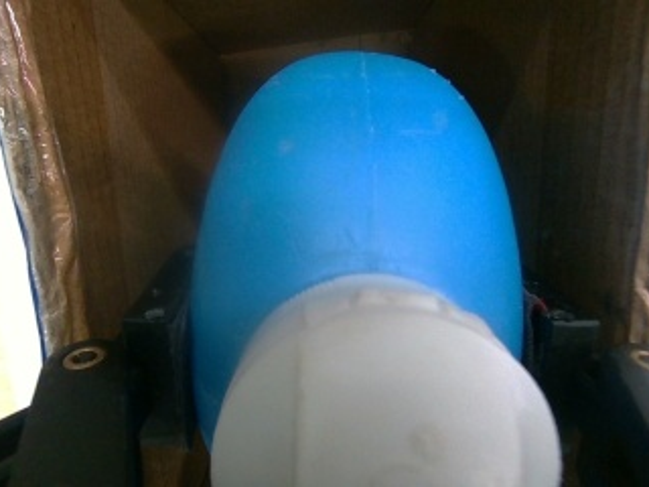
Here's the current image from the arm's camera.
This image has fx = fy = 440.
Camera distance of the blue bottle near (355, 232)?
A. 7 centimeters B. 4 centimeters
A
Camera distance of the point at (564, 96)?
A. 9 centimeters B. 6 centimeters
A
Camera distance of the point at (218, 287)?
A. 17 centimeters B. 11 centimeters C. 8 centimeters
C
Camera distance of the point at (59, 453)?
A. 5 centimeters B. 3 centimeters
A
